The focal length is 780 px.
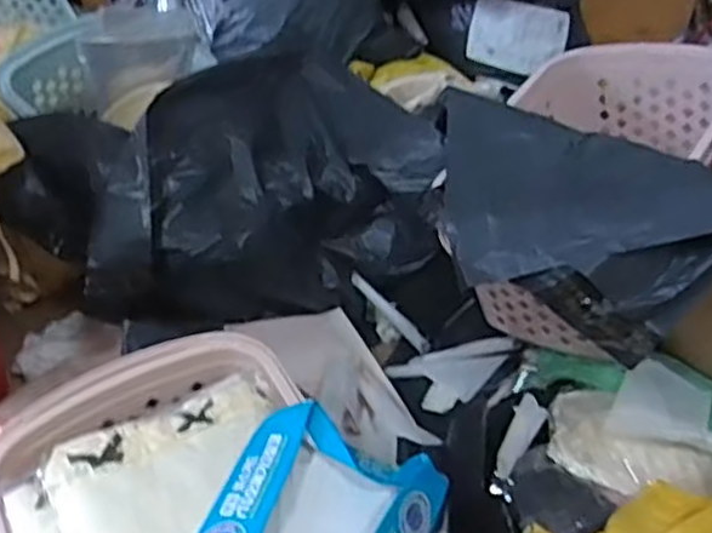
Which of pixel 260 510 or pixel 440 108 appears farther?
pixel 440 108

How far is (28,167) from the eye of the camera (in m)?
0.977

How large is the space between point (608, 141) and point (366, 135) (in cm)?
33.1

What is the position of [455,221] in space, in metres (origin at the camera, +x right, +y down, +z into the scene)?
(0.116, -0.053, 0.918)

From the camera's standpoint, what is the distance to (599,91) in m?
1.173

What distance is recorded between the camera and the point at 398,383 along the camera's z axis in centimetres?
104.4

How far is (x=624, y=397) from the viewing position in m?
0.914

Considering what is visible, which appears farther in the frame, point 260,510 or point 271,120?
point 271,120

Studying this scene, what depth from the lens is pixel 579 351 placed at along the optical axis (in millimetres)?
985

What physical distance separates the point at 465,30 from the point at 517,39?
0.304 ft

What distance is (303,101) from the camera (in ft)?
3.703

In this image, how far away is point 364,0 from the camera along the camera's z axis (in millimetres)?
1271

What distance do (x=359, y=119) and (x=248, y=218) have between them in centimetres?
23.8

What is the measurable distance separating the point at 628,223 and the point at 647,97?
0.382 metres

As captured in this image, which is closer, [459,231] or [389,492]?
[389,492]

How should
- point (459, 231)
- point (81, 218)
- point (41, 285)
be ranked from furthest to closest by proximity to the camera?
1. point (41, 285)
2. point (81, 218)
3. point (459, 231)

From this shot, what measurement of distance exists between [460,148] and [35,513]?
629 millimetres

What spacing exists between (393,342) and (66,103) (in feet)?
2.027

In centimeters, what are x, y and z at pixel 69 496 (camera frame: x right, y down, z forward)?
(-23.5, 18.9, 63.7)

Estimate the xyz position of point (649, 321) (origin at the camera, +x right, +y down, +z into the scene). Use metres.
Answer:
(0.314, 0.059, 0.846)

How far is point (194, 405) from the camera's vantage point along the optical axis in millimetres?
721

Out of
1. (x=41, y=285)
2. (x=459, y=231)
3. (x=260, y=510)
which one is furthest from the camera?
(x=41, y=285)

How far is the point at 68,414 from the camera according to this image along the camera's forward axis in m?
0.760
